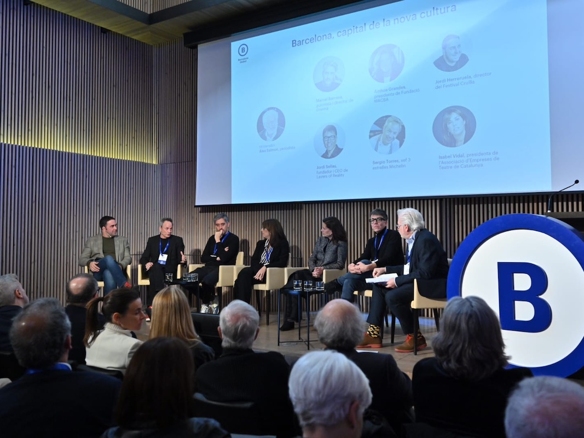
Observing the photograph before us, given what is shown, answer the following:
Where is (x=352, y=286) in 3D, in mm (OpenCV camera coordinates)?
(617, 686, 5525)

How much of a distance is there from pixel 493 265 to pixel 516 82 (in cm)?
297

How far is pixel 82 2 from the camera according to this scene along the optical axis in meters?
7.60

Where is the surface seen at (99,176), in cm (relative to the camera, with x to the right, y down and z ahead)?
(-292, -64, 828)

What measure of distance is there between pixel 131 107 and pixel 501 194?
19.5 ft

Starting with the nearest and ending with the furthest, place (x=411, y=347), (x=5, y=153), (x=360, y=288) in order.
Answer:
(x=411, y=347), (x=360, y=288), (x=5, y=153)

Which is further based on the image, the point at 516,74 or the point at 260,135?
the point at 260,135

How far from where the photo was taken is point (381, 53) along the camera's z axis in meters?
6.58

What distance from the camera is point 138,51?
29.5 feet

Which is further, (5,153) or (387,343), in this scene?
(5,153)

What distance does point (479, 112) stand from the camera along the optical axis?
5.86m

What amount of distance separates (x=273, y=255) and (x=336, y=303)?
441cm

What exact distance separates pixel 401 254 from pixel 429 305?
1098 mm

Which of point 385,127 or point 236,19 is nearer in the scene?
point 385,127

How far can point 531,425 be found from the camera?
3.09 ft

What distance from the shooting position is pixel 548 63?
549cm

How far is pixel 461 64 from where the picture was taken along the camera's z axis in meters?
6.00

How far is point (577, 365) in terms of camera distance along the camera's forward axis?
3.00 meters

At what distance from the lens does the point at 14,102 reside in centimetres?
744

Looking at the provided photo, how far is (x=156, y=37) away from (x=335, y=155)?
3942mm

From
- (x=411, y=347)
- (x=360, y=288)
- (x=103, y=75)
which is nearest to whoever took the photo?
(x=411, y=347)

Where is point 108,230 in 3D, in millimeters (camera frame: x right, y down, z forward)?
(-2513, 154, 7474)

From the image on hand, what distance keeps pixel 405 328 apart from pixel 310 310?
2664mm
